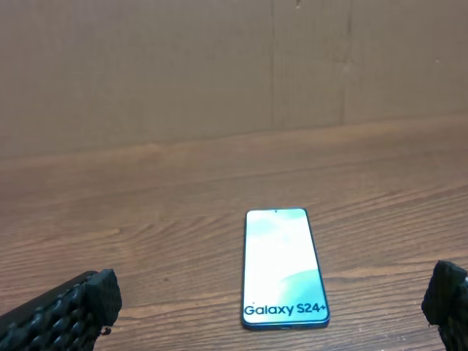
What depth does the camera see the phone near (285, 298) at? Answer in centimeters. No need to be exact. 28 centimeters
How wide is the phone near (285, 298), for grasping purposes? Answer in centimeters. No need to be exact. 7 centimeters
